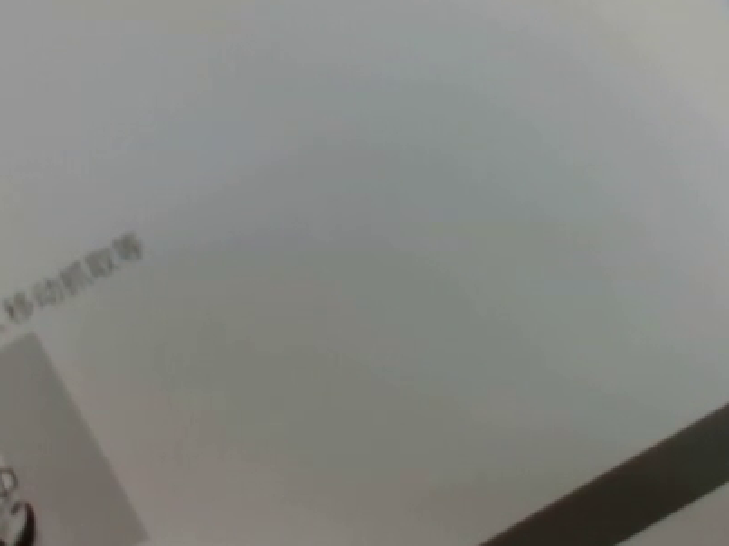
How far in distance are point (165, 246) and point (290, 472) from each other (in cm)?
2.9

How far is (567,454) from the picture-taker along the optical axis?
0.400 ft

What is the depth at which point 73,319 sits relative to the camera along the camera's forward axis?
123 mm

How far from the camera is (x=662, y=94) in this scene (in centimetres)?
13.2

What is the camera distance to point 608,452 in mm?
122

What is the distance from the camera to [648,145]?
0.428 feet

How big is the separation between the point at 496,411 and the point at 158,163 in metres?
0.05

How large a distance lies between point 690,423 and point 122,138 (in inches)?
2.86

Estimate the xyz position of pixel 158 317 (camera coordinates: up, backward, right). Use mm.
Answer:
(-5, -123, -23)

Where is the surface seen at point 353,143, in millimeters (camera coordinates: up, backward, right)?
(15, -128, -1)

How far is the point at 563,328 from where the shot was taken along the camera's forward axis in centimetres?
12.5

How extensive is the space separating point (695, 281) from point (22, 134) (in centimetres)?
7.9

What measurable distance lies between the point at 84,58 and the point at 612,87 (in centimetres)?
6.2

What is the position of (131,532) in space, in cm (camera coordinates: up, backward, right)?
(-2.8, -11.9, -2.5)

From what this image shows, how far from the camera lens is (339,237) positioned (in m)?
0.12

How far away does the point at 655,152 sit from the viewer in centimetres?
13.0

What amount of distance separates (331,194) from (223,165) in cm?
1.3

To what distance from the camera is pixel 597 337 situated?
125 millimetres
